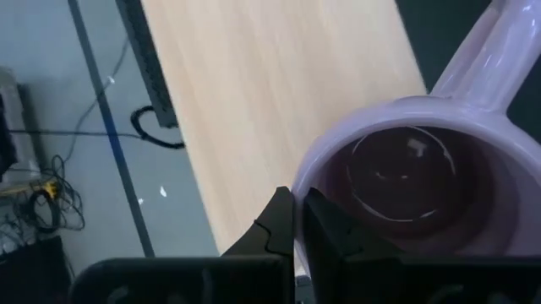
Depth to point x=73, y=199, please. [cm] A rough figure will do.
About 174 centimetres.
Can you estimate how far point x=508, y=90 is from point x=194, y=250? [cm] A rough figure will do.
About 155 centimetres.
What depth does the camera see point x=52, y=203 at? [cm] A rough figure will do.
About 181 centimetres.
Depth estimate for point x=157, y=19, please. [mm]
About 245 millimetres.
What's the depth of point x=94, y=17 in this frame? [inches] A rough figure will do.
About 62 inches.
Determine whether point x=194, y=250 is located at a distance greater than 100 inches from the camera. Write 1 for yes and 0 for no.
0
